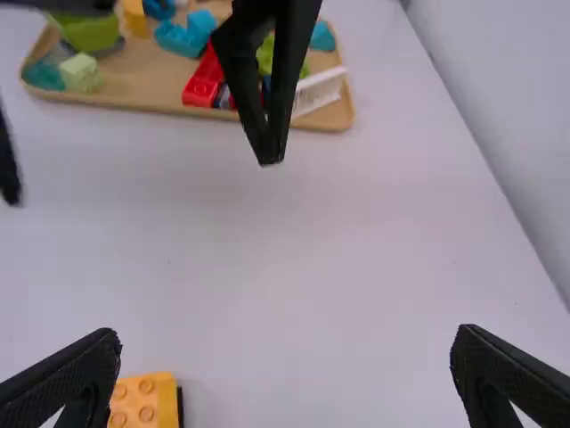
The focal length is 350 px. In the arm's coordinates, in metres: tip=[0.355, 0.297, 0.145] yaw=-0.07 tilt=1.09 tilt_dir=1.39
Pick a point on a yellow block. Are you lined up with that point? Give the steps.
Yellow block: pixel (143, 400)
Going straight down, the gripper lands at: (234, 421)
Error right in the picture ~ -0.060 m
Error up in the picture ~ 0.008 m
Picture right, in the arm's axes = (cos(yaw), sin(yaw)) = (cos(-0.07), sin(-0.07)) = (0.998, -0.070)
Picture up, in the arm's axes = (-sin(yaw), cos(yaw)) = (0.070, 0.998)
Move = error right * picture right + error up * picture up = -0.060 * (0.998, -0.070) + 0.008 * (0.070, 0.998) = (-0.059, 0.012) m
Target = tip + move = (0.355, 0.297) + (-0.059, 0.012) = (0.296, 0.309) m
Distance to move = sqrt((-0.059)**2 + 0.012**2) = 0.060 m
Lined up (within 0.02 m)? 0.060 >= 0.02, so no
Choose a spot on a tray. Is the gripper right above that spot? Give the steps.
Tray: pixel (145, 76)
Going straight down, the gripper lands at: (234, 421)
Error right in the picture ~ -0.139 m
Error up in the picture ~ 0.356 m
Picture right, in the arm's axes = (cos(yaw), sin(yaw)) = (cos(-0.07), sin(-0.07)) = (0.998, -0.070)
Picture up, in the arm's axes = (-sin(yaw), cos(yaw)) = (0.070, 0.998)
Move = error right * picture right + error up * picture up = -0.139 * (0.998, -0.070) + 0.356 * (0.070, 0.998) = (-0.114, 0.365) m
Target = tip + move = (0.355, 0.297) + (-0.114, 0.365) = (0.241, 0.662) m
Distance to move = sqrt((-0.114)**2 + 0.365**2) = 0.382 m
Lined up (within 0.02 m)? 0.382 >= 0.02, so no
